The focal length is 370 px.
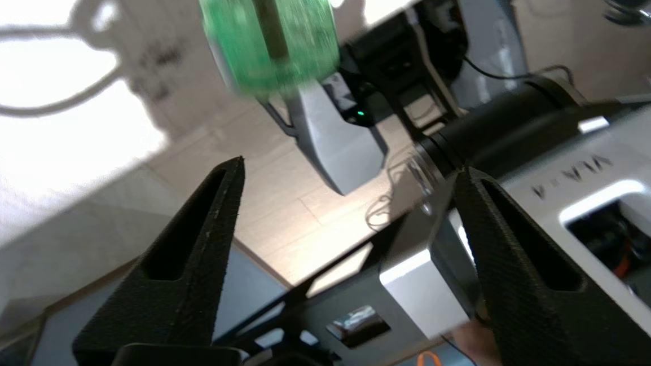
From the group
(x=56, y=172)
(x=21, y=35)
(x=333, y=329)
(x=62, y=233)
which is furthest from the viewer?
(x=62, y=233)

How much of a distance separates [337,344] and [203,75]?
28.1cm

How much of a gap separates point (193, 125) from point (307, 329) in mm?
224

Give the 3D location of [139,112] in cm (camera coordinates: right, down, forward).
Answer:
(-11.2, -4.3, 22.2)

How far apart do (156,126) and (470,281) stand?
0.293 m

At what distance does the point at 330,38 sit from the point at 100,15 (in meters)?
0.131

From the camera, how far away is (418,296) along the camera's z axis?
0.330m

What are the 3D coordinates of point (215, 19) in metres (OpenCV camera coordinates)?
(-0.038, -0.057, 0.128)

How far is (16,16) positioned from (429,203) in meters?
0.315

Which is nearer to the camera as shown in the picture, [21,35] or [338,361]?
[21,35]

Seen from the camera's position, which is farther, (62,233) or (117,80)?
(62,233)

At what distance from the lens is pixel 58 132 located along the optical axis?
8.52 inches

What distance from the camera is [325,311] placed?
34.2 cm

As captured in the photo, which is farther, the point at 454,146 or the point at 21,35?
the point at 454,146

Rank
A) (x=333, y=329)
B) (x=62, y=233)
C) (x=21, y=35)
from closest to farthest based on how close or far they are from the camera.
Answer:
1. (x=21, y=35)
2. (x=333, y=329)
3. (x=62, y=233)

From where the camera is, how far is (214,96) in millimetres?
228

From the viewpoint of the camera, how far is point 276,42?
13.5 cm

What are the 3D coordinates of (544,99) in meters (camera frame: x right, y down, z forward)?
(0.226, -0.086, 0.379)

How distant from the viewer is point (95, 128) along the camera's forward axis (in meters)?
0.220

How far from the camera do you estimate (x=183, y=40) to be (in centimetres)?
20.4

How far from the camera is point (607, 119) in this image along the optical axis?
30.7 centimetres

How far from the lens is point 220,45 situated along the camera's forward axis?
0.133 metres

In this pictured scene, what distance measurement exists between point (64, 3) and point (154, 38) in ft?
0.138
